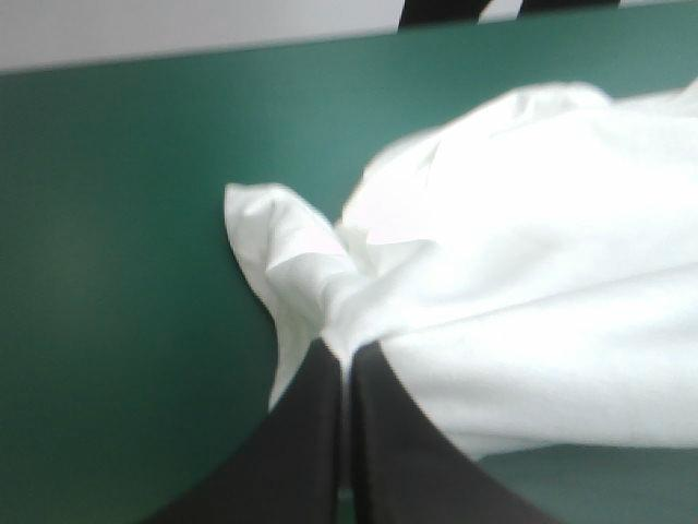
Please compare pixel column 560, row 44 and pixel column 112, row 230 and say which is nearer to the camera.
pixel column 112, row 230
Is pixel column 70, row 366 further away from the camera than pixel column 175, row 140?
no
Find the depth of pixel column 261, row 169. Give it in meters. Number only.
0.35
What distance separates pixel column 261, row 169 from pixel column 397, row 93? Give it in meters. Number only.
0.11
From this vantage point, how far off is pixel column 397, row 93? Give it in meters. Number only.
0.38
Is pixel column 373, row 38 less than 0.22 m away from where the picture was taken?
no
